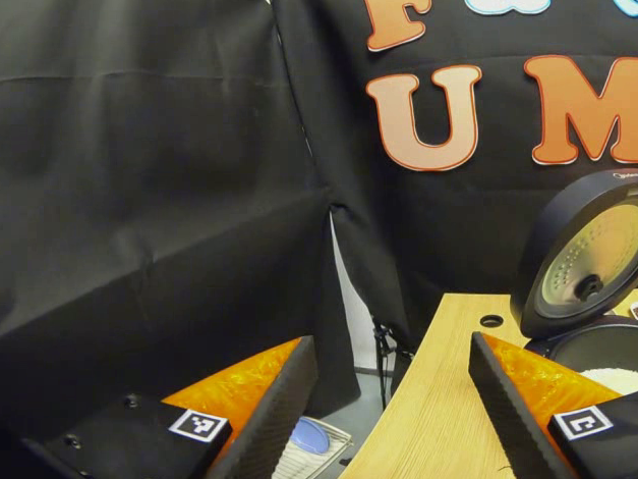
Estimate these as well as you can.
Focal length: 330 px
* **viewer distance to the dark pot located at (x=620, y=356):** 29 cm.
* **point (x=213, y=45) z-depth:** 67 cm.
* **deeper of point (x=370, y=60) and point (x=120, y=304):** Point (x=370, y=60).
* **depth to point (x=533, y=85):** 57 cm.
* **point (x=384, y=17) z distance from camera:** 72 cm.
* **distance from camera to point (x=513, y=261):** 78 cm.
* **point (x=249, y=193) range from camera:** 77 cm.
